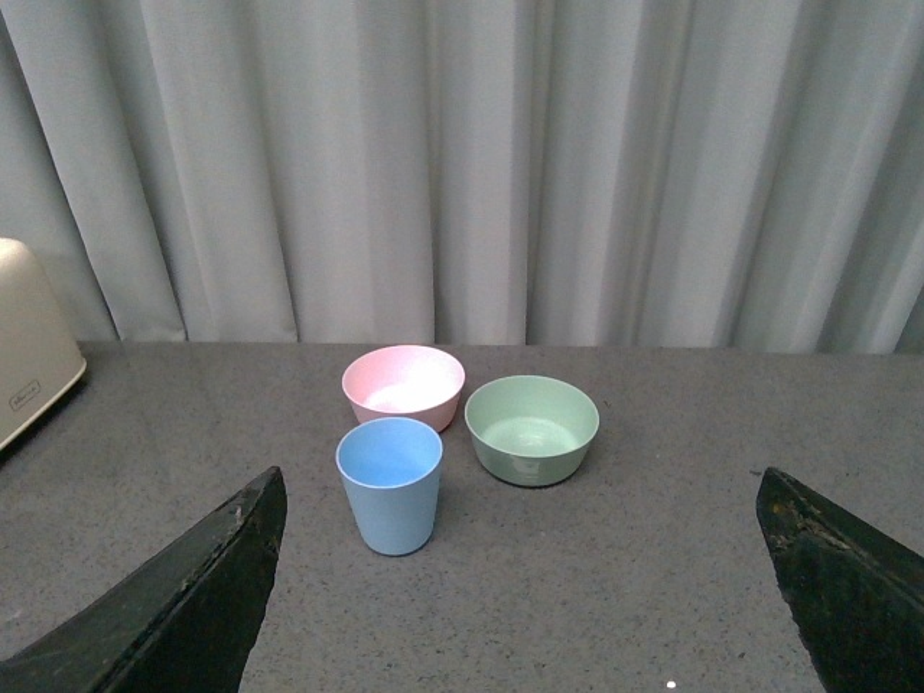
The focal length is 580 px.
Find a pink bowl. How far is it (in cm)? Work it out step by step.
Position in the image: (403, 384)
Endpoints: (343, 378), (459, 392)
Apparent size = √((459 - 343)² + (392 - 378)²) = 117 px
Physical size ≈ 11.6 cm
Distance from the camera = focal length × physical size / apparent size = 580 × 11.6 / 117 = 57.5 cm
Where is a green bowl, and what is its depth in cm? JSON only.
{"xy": [530, 429], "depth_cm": 55.7}
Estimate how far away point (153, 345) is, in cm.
71.2
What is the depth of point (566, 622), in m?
0.38
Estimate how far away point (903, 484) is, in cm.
50.0
